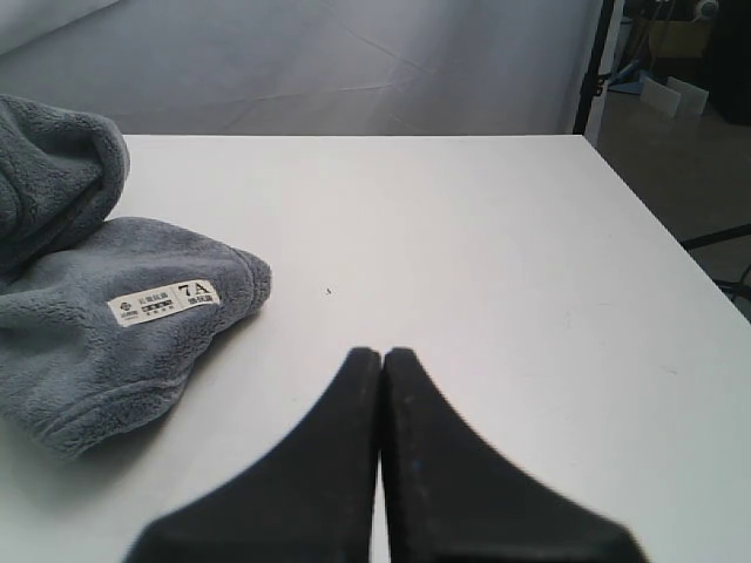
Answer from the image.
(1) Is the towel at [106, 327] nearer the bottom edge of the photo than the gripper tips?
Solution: no
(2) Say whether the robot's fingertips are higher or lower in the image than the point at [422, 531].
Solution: higher
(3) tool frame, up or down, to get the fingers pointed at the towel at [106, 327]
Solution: down
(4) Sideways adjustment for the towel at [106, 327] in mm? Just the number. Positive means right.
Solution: -135
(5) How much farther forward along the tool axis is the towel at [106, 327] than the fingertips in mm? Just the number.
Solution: 164
